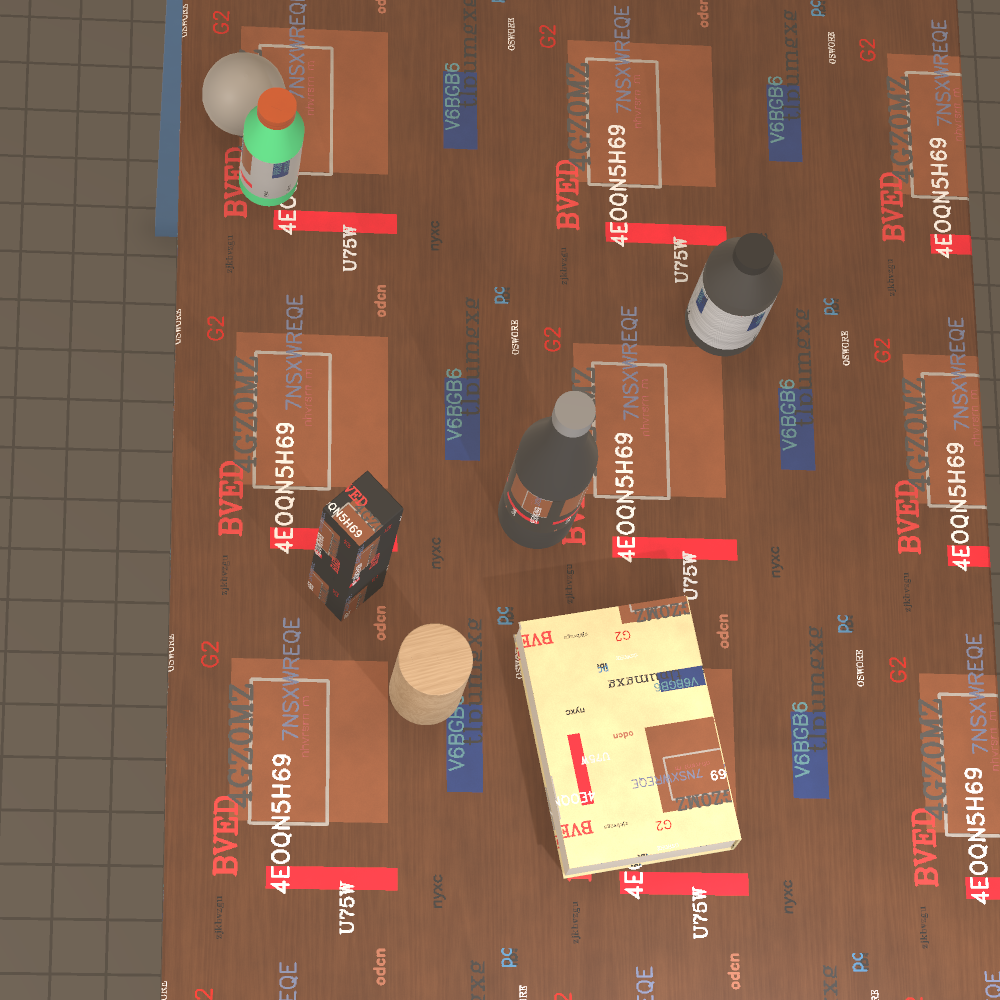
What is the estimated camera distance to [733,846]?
8.726 feet

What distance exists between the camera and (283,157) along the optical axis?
2.715 metres

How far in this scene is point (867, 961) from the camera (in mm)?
2653

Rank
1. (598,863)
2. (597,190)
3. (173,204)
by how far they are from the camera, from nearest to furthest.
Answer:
1. (598,863)
2. (597,190)
3. (173,204)

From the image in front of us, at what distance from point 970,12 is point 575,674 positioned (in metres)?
1.392

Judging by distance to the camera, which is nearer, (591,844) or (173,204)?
(591,844)

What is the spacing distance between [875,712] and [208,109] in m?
0.712

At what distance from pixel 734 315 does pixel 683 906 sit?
0.460m

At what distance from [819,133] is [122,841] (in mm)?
1034

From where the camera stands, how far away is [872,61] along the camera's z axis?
2.905 meters

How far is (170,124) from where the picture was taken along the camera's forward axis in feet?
10.996

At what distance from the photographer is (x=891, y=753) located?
8.889 feet

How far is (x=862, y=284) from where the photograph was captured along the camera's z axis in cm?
283.7

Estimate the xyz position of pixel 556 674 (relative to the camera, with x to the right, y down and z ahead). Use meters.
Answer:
(0.043, 0.133, 2.663)

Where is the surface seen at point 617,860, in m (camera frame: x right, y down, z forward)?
(0.088, 0.271, 2.621)

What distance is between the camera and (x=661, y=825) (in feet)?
8.640

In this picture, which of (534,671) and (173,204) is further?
(173,204)

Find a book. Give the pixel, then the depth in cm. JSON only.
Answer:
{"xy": [626, 736], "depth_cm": 265.3}
